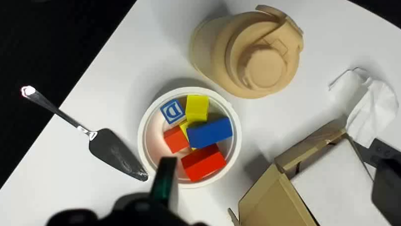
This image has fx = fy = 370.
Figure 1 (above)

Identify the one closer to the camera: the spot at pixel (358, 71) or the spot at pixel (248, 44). The spot at pixel (248, 44).
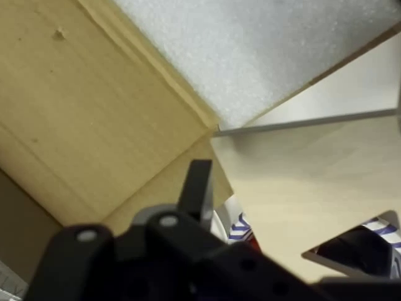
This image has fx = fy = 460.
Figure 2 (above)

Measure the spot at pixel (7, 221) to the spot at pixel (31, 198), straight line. Roughly 21 mm.
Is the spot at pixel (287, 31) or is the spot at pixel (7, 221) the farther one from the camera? The spot at pixel (7, 221).
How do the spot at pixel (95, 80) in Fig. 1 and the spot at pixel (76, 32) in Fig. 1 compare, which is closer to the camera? The spot at pixel (95, 80) in Fig. 1.
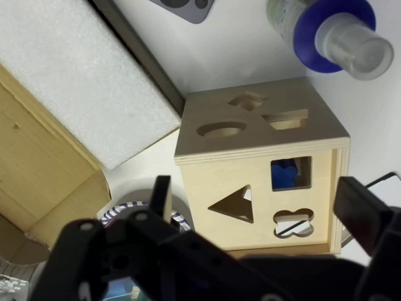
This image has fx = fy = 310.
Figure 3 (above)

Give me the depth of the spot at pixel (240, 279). Roughly 76 mm.
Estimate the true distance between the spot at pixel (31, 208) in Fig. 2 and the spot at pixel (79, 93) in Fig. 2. Roughly 77 mm.
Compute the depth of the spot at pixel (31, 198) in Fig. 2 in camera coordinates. Roughly 295 mm.
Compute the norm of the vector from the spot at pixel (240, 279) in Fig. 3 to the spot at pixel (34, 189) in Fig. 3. Roughly 355 mm.
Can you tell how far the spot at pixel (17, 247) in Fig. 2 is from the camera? Roughly 275 mm.
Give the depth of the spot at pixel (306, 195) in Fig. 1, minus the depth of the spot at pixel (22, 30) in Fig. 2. 332 mm.
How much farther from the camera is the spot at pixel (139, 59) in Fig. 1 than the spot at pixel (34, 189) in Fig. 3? 201 mm.
